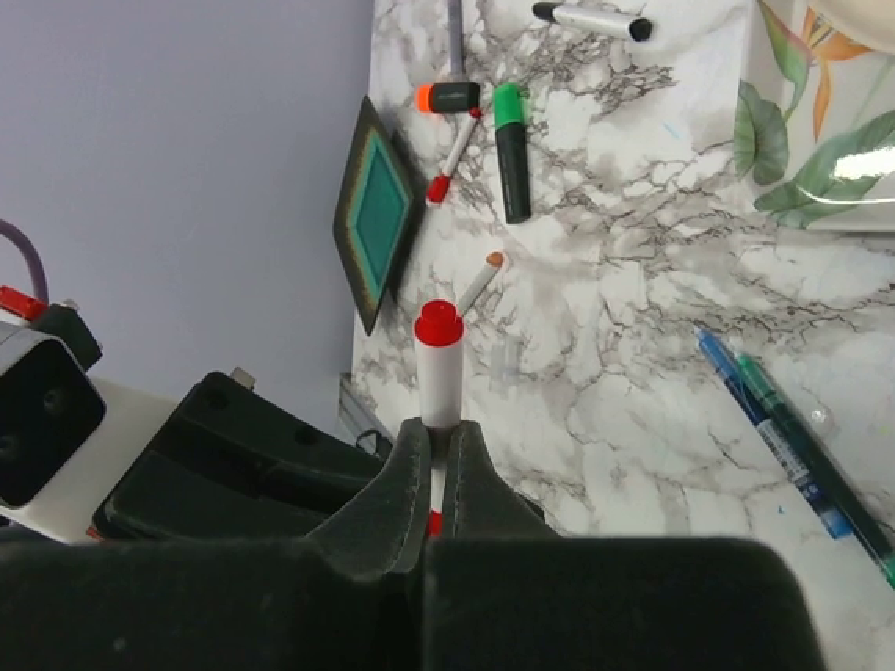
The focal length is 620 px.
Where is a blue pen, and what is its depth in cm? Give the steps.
Position in the image: (712, 347)
Endpoints: (699, 329), (842, 535)
Size in the image = √((842 − 699)² + (535 − 329)²) = 251 px
Actual size ≈ 11.5 cm
Distance from the camera = focal length × actual size / size in the image = 620 × 11.5 / 251 = 28.4 cm
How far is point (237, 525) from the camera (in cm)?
18.3
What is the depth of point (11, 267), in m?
0.709
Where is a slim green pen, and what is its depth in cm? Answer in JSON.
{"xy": [894, 563], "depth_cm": 23.8}
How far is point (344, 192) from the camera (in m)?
0.808
